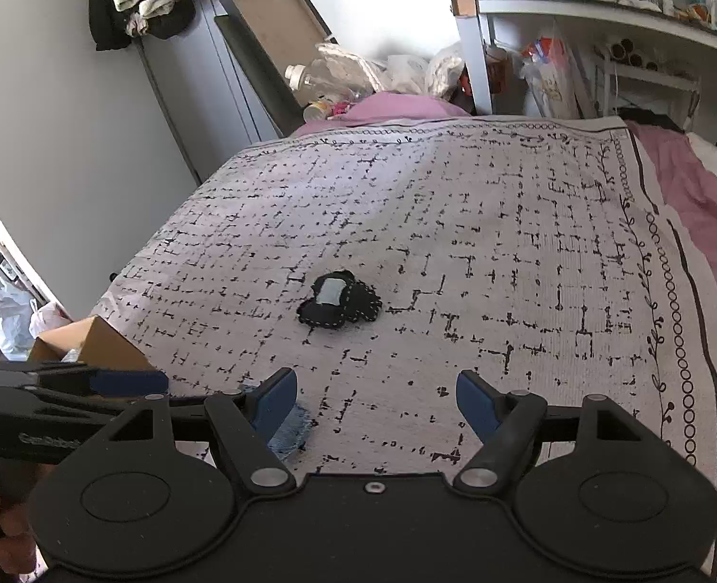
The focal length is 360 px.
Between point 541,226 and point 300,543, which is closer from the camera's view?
point 300,543

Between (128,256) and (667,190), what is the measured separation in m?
1.760

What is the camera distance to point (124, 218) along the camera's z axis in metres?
1.302

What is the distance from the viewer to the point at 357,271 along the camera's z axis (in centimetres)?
33.3

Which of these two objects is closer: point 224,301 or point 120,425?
point 120,425

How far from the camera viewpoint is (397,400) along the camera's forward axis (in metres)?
0.235

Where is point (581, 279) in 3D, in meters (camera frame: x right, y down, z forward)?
(0.187, -0.010, 0.259)

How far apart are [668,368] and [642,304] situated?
0.201ft

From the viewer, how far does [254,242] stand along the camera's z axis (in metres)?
0.447

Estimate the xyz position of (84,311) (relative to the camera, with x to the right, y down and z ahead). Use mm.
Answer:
(-1144, 85, 1158)

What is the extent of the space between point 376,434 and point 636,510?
19.7 cm

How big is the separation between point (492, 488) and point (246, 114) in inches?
59.58

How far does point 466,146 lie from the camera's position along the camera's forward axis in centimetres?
46.2

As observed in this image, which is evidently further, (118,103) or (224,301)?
(118,103)

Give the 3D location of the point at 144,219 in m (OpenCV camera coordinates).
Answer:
(-0.989, -0.325, 1.402)

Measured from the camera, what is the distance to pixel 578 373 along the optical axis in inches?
8.22

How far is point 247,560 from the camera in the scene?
0.123ft

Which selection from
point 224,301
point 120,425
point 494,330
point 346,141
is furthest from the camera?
point 346,141

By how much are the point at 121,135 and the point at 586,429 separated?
1730mm

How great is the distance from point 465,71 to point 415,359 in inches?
27.88

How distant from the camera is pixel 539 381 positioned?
21.4cm

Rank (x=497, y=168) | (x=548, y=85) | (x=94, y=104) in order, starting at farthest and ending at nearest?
1. (x=94, y=104)
2. (x=548, y=85)
3. (x=497, y=168)

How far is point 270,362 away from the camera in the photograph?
29.0cm
